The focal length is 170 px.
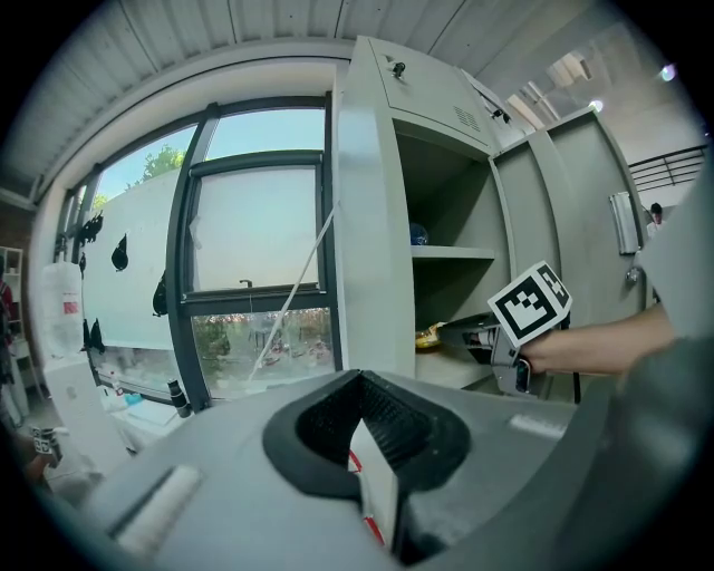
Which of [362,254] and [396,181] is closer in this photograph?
[396,181]

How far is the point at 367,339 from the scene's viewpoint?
326 millimetres

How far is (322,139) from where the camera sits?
34.48 inches

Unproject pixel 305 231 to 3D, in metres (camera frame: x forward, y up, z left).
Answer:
(0.886, 0.312, 0.292)

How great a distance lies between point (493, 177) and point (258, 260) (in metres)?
1.01

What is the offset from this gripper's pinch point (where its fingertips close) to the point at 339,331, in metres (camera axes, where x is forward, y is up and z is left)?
(0.756, -0.181, 0.103)

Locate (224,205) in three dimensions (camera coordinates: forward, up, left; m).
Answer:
(0.775, 0.478, 0.776)

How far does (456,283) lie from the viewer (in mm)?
443

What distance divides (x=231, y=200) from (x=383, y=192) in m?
1.04

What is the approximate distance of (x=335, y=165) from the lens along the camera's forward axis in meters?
0.70

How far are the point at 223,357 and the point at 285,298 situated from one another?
570 mm

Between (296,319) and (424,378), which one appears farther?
(296,319)

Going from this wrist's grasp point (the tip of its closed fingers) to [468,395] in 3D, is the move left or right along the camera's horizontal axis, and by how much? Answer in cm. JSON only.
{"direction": "right", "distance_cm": 4.3}

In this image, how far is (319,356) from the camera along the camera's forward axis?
1007 millimetres

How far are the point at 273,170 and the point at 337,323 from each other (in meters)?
0.99

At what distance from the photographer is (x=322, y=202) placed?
855 millimetres

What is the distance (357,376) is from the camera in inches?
3.88

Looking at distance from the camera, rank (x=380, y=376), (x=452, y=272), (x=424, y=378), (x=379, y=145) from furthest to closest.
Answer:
(x=452, y=272), (x=424, y=378), (x=379, y=145), (x=380, y=376)

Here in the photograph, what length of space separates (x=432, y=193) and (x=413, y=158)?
0.23 meters

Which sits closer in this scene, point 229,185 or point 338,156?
point 338,156

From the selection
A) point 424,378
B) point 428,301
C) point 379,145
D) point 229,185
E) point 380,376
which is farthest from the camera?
point 229,185

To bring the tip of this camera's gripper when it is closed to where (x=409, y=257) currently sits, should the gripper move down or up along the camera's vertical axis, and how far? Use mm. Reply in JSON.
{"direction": "up", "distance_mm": 91}

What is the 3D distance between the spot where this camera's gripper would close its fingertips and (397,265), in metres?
0.13

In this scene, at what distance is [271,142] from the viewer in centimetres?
82.9

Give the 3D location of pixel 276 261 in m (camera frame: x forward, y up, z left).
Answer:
(0.854, 0.141, 0.442)

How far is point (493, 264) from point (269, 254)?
955 mm

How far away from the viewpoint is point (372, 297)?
0.28 metres
